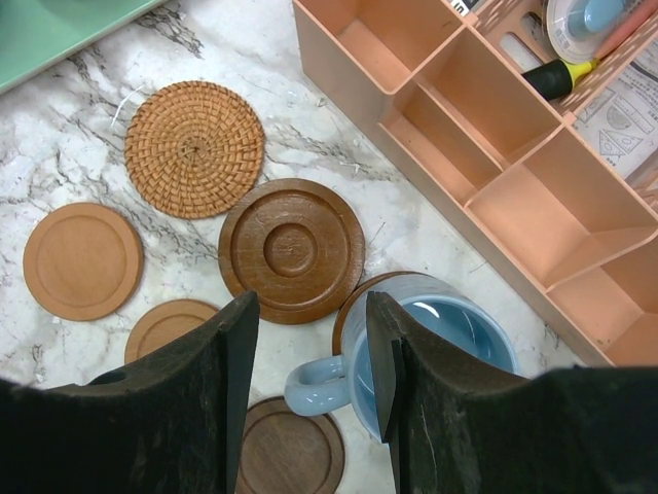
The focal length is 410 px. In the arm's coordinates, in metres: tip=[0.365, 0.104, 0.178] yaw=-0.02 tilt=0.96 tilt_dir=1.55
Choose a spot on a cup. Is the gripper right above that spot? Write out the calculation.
Cup: pixel (330, 383)
Where the gripper would land: (318, 288)
Offset right in the picture ≈ 0.007 m
Offset up in the picture ≈ -0.052 m
Picture right, in the arm's axes = (cos(yaw), sin(yaw)) = (cos(-0.02), sin(-0.02)) = (1.000, -0.020)
Picture up, in the arm's axes = (-sin(yaw), cos(yaw)) = (0.020, 1.000)
Move = offset right × picture right + offset up × picture up = 0.007 × (1.000, -0.020) + (-0.052) × (0.020, 1.000) = (0.006, -0.052) m
New position = tip + move = (0.365, 0.104) + (0.006, -0.052) = (0.371, 0.052) m
Distance to move = √(0.006² + (-0.052)²) = 0.052 m
Lined up (within 0.02 m)? 0.052 ≥ 0.02, so no
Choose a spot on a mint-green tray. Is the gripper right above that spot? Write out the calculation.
Mint-green tray: pixel (42, 31)
Where the gripper would land: (318, 288)
Offset right in the picture ≈ -0.213 m
Offset up in the picture ≈ 0.202 m
Picture right, in the arm's axes = (cos(yaw), sin(yaw)) = (cos(-0.02), sin(-0.02)) = (1.000, -0.020)
Picture up, in the arm's axes = (-sin(yaw), cos(yaw)) = (0.020, 1.000)
Move = offset right × picture right + offset up × picture up = -0.213 × (1.000, -0.020) + 0.202 × (0.020, 1.000) = (-0.209, 0.206) m
New position = tip + move = (0.365, 0.104) + (-0.209, 0.206) = (0.156, 0.310) m
Distance to move = √((-0.209)² + 0.206²) = 0.293 m
Lined up (within 0.02 m)? 0.293 ≥ 0.02, so no
